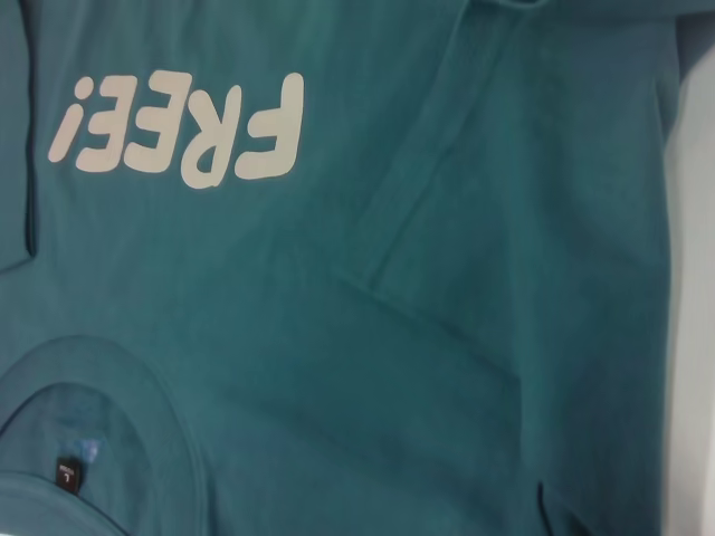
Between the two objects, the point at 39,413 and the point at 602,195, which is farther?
the point at 39,413

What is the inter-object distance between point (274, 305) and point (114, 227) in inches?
4.61

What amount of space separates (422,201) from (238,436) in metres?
0.122

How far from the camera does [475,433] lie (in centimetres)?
23.1

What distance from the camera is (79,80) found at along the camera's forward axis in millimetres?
394

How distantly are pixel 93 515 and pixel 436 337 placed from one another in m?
0.188

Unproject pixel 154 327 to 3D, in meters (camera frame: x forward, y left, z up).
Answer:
(0.319, 0.098, -0.027)

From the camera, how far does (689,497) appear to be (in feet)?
0.653

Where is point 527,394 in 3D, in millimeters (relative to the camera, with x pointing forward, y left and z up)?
(223, -54, -41)

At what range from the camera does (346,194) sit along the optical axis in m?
0.277

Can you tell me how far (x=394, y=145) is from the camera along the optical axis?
26.9 centimetres

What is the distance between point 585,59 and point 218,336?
18.4 cm

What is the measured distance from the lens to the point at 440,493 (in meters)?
0.232

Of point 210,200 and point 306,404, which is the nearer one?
point 306,404

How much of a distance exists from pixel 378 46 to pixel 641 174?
4.93 inches

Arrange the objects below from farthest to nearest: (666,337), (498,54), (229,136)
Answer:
(229,136), (498,54), (666,337)

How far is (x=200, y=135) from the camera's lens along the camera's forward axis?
0.332 m

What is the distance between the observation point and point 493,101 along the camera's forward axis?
24.9 centimetres

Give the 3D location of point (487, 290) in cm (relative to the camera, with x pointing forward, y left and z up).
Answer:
(23.7, -4.3, -0.7)

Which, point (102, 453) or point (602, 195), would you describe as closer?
point (602, 195)

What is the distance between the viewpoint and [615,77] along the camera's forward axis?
0.744ft

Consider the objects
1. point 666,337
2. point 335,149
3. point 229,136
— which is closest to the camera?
point 666,337

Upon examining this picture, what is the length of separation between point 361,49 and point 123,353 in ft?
0.590
